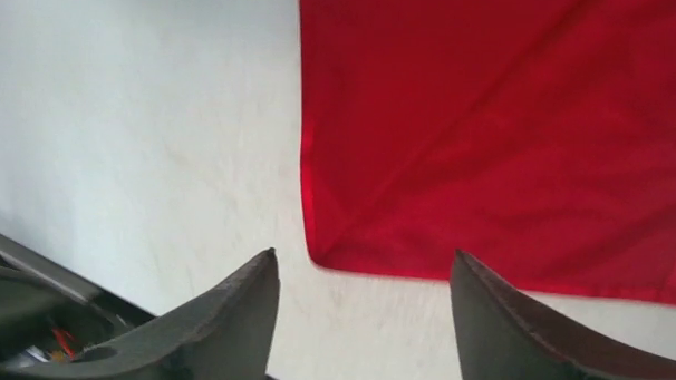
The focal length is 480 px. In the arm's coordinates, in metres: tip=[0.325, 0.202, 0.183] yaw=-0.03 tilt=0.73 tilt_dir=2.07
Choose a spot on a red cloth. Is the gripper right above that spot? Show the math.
Red cloth: at (517, 60)
Spot straight below the gripper: (476, 165)
Error right in the picture ≈ 0.020 m
Error up in the picture ≈ 0.062 m
Picture right, in the arm's axes = (cos(yaw), sin(yaw)) = (cos(-0.03), sin(-0.03)) = (1.000, -0.030)
Picture up, in the arm's axes = (-sin(yaw), cos(yaw)) = (0.030, 1.000)
Move = error right * picture right + error up * picture up = 0.020 * (1.000, -0.030) + 0.062 * (0.030, 1.000) = (0.022, 0.061) m
New position = tip + move = (0.325, 0.202) + (0.022, 0.061) = (0.347, 0.263) m
Length of the move = sqrt(0.022^2 + 0.061^2) = 0.065 m
Lined up (within 0.02 m)? 0.065 >= 0.02, so no
